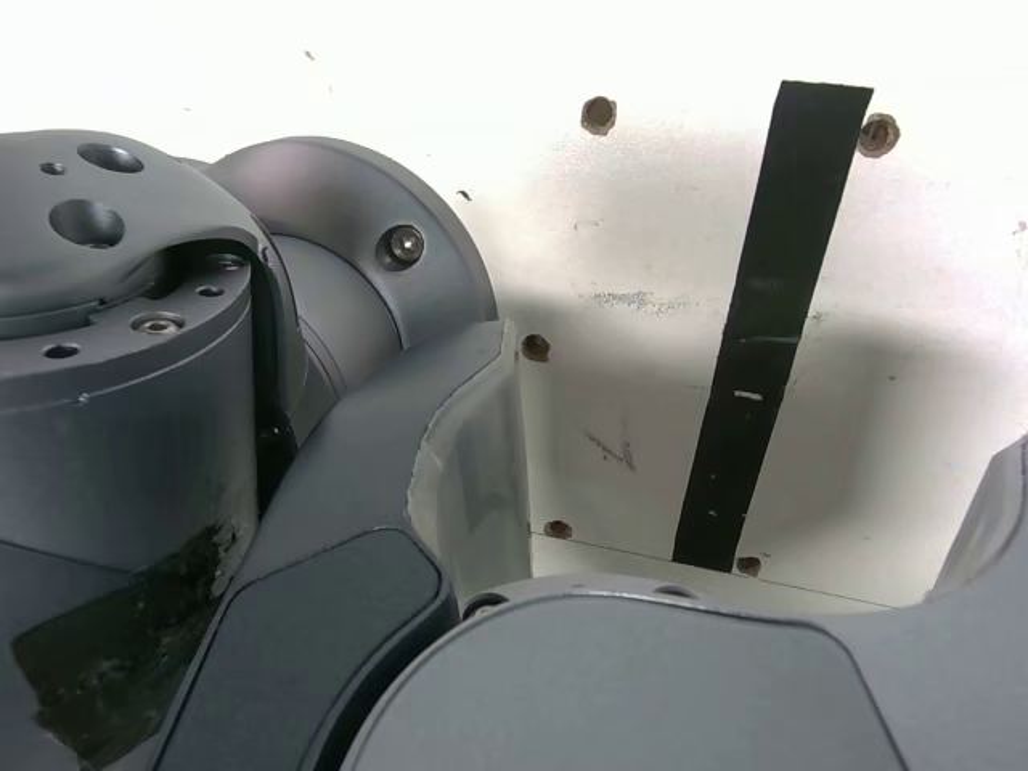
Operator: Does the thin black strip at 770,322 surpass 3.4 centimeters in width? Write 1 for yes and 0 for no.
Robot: 0
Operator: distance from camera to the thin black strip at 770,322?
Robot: About 16.8 centimeters
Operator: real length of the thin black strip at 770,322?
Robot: About 14.9 centimeters
